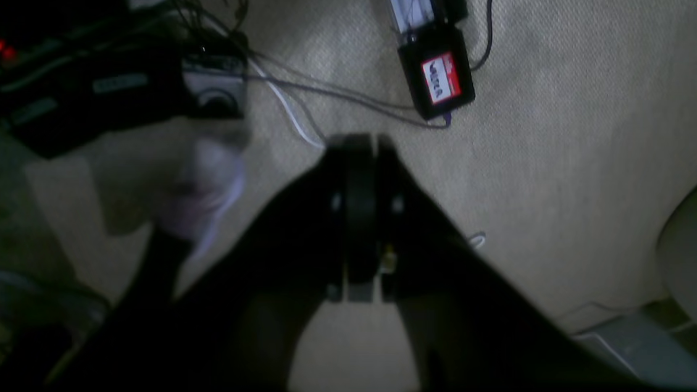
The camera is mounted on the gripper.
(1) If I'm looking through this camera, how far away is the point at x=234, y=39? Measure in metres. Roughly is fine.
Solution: Approximately 0.56m
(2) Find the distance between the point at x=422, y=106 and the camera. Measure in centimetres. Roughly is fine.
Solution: Approximately 61cm
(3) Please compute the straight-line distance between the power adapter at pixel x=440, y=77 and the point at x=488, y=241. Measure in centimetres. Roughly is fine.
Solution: Approximately 45cm
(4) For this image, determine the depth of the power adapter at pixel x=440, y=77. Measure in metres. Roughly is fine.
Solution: Approximately 0.59m
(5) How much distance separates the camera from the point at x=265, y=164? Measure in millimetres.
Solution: Approximately 675mm
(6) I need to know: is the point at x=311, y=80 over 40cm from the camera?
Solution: Yes
